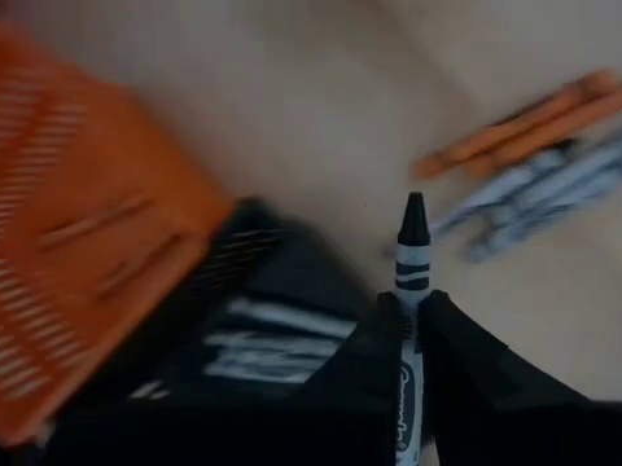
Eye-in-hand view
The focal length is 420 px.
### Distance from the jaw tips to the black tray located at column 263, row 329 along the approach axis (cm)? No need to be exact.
8 cm

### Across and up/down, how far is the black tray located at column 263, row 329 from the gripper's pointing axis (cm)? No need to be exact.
left: 6 cm, then down: 6 cm

